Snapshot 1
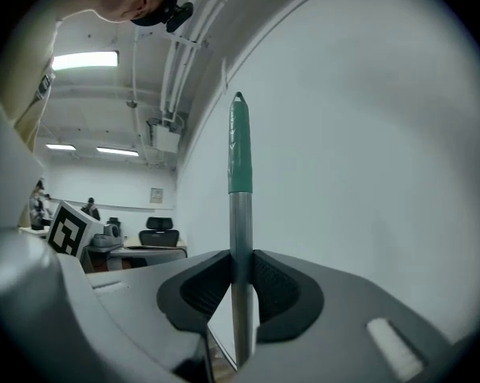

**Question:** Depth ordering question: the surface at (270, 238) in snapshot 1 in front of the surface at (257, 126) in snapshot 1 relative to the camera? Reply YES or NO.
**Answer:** YES

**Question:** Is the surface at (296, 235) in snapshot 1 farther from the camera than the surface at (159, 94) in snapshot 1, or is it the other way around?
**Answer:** the surface at (159, 94) in snapshot 1

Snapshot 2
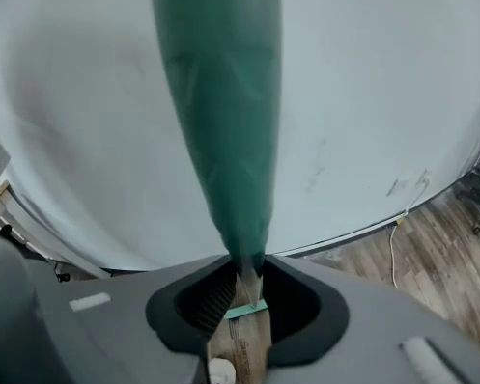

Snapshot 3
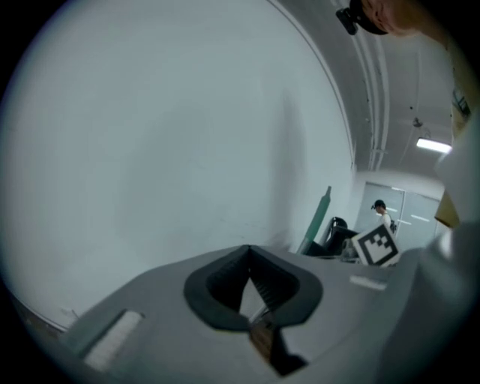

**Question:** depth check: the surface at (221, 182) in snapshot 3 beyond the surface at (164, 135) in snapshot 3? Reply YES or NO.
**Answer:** YES

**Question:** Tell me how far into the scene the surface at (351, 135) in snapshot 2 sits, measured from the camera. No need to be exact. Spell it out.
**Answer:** twenty-three centimetres

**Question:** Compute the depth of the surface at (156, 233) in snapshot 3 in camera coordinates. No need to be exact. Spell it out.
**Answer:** twenty-six centimetres

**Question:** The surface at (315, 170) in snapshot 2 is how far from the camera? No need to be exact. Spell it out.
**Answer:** twenty-nine centimetres

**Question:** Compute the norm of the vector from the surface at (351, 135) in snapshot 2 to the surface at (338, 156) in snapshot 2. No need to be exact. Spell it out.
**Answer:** five centimetres

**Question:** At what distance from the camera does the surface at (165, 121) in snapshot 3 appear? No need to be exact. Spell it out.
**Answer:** twenty-two centimetres

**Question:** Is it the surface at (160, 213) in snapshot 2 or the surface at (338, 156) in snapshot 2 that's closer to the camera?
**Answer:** the surface at (338, 156) in snapshot 2

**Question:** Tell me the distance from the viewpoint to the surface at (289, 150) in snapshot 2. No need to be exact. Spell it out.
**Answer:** twenty-five centimetres

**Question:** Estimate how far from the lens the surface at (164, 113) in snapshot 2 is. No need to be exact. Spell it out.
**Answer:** nineteen centimetres

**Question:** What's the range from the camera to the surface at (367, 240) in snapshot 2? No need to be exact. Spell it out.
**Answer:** fifty-eight centimetres

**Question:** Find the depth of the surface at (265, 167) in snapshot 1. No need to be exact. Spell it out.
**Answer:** forty-three centimetres

